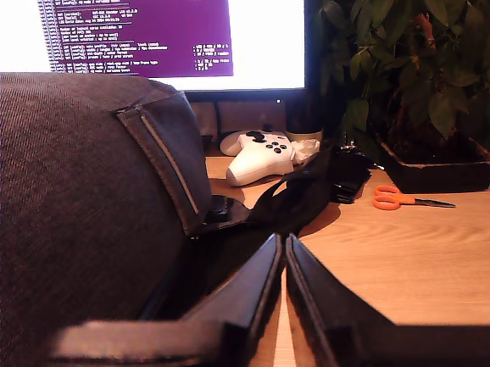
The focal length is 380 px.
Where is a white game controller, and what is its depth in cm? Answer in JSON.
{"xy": [264, 152], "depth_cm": 55.3}
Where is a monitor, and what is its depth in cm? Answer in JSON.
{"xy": [191, 25], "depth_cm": 54.3}
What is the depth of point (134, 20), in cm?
54.5
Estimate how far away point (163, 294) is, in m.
0.288
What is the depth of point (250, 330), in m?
0.076
